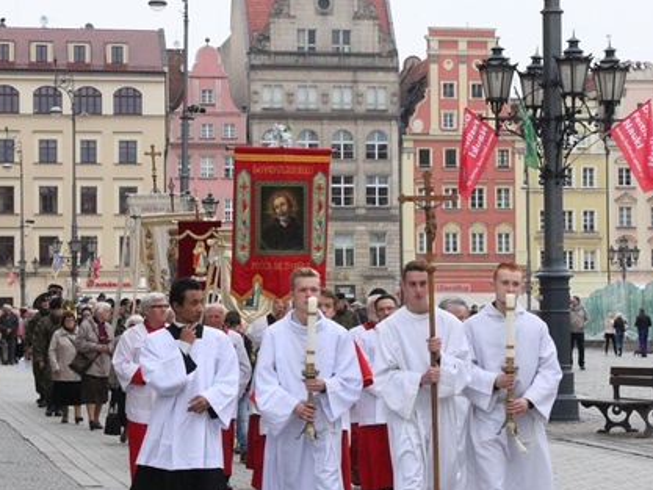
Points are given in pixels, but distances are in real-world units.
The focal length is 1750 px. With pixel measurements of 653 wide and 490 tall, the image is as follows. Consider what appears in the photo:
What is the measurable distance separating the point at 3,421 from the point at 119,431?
312 centimetres

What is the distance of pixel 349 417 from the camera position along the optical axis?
13.3 metres

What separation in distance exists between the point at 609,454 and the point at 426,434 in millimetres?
8971

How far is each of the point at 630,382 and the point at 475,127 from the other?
9.61m

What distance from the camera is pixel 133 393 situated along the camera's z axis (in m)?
14.0

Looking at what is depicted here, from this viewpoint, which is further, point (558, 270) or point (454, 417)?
point (558, 270)

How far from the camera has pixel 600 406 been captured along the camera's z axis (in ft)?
71.3

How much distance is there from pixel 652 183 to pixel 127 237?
10.1 metres

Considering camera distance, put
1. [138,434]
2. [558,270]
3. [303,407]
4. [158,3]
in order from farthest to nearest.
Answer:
1. [158,3]
2. [558,270]
3. [138,434]
4. [303,407]

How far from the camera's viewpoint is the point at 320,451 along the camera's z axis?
10.2m

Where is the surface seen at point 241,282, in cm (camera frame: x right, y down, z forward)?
(-100, 45, 2073)

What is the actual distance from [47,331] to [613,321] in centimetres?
3330

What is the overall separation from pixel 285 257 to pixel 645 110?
7889 mm

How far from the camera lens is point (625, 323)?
61.4 meters

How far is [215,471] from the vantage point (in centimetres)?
1006

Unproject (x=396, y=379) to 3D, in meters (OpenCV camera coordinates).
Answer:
(0.41, 0.79, 10.26)

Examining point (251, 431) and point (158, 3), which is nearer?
point (251, 431)

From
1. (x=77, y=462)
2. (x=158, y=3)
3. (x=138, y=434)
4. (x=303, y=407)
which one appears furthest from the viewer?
(x=158, y=3)

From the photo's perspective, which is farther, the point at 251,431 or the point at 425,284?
the point at 251,431

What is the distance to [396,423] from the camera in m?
10.3

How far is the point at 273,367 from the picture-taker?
10493 millimetres

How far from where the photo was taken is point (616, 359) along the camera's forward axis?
171ft

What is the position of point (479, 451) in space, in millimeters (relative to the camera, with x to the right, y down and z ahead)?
(897, 1209, 10224)
